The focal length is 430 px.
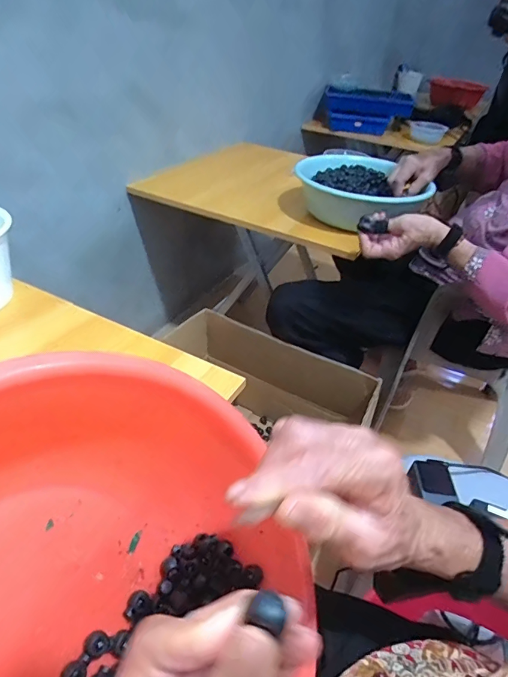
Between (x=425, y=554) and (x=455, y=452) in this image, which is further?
(x=455, y=452)

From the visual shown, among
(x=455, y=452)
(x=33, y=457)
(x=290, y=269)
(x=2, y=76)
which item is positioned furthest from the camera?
(x=290, y=269)

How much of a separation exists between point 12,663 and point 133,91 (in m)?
1.034

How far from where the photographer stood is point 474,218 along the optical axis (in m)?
0.841

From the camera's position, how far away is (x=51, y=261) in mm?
917

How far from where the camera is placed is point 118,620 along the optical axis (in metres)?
0.350

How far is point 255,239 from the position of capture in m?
1.129

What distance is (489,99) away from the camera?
2305 mm

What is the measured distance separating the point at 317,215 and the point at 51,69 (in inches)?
23.05

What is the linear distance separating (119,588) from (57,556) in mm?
63

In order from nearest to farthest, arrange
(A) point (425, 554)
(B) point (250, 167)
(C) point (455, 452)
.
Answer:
(A) point (425, 554) → (C) point (455, 452) → (B) point (250, 167)

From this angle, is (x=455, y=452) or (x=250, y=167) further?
(x=250, y=167)

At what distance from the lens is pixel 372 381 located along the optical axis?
89.0 cm

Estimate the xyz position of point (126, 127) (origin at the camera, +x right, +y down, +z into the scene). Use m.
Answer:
(-0.296, -0.488, 0.992)

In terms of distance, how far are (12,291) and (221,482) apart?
45.1 cm

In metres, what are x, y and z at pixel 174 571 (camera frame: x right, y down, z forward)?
(-0.070, 0.204, 0.376)

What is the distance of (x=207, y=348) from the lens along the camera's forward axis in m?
1.083

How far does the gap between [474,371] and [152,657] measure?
0.899 meters

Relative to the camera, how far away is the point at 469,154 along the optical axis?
38.23 inches

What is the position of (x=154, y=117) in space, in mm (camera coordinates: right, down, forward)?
(-244, -545, 1056)

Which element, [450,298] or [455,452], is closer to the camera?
[450,298]

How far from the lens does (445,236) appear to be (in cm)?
70.5

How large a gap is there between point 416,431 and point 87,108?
109.0 cm
